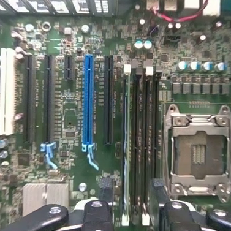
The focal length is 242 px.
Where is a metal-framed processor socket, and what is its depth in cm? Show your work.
Position in the image: (197, 155)
Endpoints: (200, 195), (202, 114)
Apparent span = √((202 − 200)² + (195 − 114)²) = 81 px
True span ≈ 8.5 cm
Distance from the camera = focal length × true span ÷ apparent span = 242 × 8.5 ÷ 81 = 25.4 cm
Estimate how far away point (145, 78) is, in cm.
25.1
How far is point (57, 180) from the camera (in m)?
0.248
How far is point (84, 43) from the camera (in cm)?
25.6
